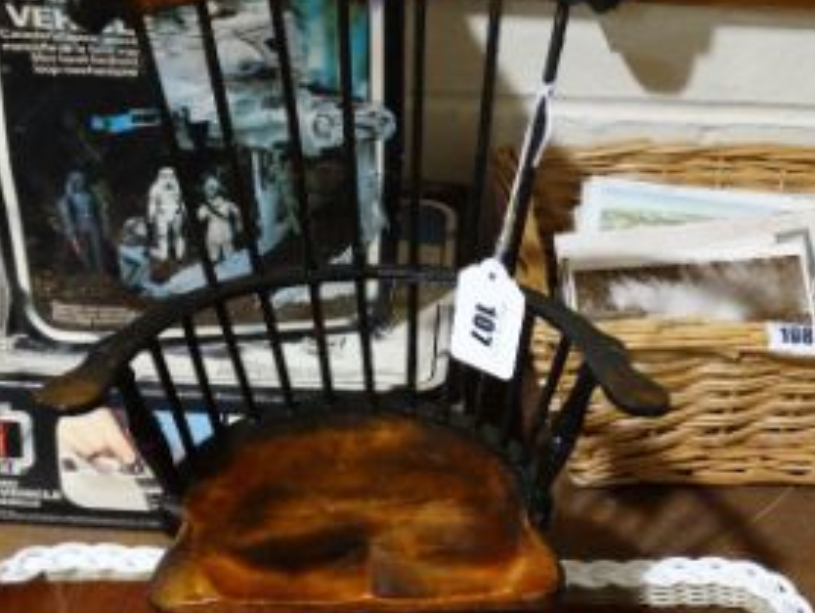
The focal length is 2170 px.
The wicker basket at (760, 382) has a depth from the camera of 1088 mm.
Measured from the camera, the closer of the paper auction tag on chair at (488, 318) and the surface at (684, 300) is the paper auction tag on chair at (488, 318).
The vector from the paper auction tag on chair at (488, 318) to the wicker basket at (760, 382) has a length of 187 mm.
